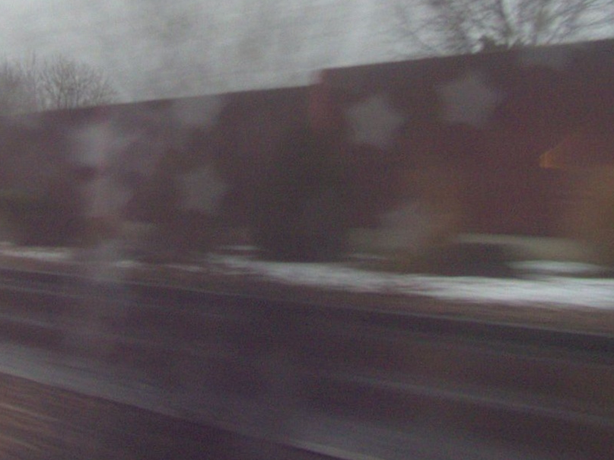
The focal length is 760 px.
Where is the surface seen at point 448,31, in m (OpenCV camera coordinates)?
(0.42, -0.58, 2.39)

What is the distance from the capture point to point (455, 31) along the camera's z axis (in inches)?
97.4

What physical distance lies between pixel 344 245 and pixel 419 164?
56 cm

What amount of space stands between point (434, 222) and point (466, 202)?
0.20m

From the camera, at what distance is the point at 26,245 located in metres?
14.1

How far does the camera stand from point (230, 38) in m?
2.08

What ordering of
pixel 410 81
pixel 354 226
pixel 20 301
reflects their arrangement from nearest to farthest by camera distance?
pixel 354 226, pixel 410 81, pixel 20 301

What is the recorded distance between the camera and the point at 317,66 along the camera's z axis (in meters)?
2.05

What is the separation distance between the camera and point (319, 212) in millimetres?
2232

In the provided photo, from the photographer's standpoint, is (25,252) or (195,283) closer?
(195,283)

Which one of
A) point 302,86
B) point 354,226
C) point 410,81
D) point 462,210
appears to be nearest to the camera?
point 302,86

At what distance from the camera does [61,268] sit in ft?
37.4

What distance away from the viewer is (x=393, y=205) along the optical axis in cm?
280

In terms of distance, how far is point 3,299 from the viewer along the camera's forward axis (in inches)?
585

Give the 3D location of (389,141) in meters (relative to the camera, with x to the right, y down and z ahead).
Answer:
(0.22, -0.24, 2.17)

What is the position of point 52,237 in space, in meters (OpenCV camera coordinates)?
(-4.86, 0.18, 14.09)

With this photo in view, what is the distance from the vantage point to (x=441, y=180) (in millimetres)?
2451

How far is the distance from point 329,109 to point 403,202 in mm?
365

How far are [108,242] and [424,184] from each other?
403 inches

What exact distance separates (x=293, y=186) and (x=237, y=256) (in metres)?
10.5

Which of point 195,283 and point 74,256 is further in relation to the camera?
point 74,256

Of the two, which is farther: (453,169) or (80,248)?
(80,248)

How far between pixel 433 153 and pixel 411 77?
0.43 m
